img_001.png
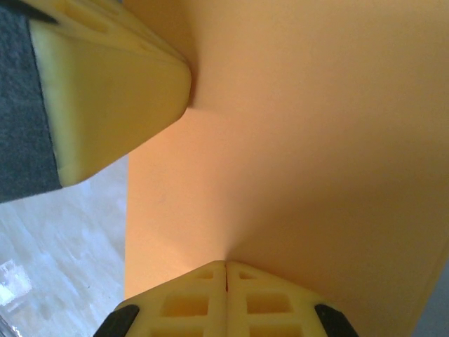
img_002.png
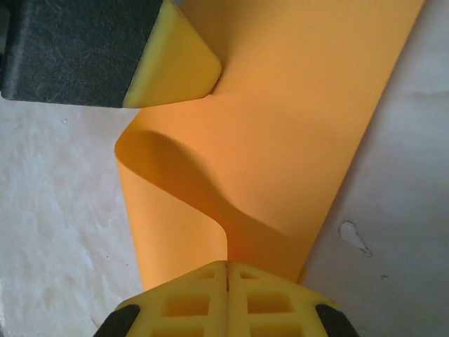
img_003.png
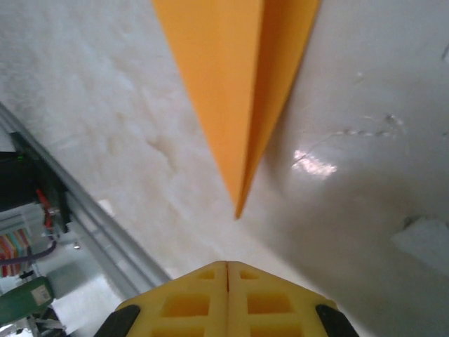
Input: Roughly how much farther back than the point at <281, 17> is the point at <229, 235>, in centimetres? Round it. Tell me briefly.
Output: by 5cm
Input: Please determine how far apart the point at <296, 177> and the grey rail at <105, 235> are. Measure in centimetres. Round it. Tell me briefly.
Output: It's about 21cm.
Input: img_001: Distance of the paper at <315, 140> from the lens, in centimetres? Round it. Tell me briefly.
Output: About 7cm.
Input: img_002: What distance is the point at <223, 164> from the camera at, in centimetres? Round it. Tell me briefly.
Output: The depth is 11cm.
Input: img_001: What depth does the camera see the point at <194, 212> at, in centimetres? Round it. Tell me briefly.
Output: 9cm from the camera.
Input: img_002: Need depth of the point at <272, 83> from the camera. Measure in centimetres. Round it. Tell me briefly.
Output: Approximately 10cm.
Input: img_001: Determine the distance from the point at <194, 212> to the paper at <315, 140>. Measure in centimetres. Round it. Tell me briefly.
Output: I get 5cm.
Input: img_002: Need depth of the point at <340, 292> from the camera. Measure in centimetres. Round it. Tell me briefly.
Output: About 9cm.
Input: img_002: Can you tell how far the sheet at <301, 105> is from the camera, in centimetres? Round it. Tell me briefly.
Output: Estimated at 9cm.
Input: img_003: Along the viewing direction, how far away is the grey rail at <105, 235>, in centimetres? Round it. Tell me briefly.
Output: Maybe 24cm.
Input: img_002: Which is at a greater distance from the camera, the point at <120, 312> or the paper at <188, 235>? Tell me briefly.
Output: The paper at <188, 235> is the farther one.
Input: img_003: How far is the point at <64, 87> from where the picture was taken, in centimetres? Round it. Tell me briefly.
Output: Estimated at 21cm.
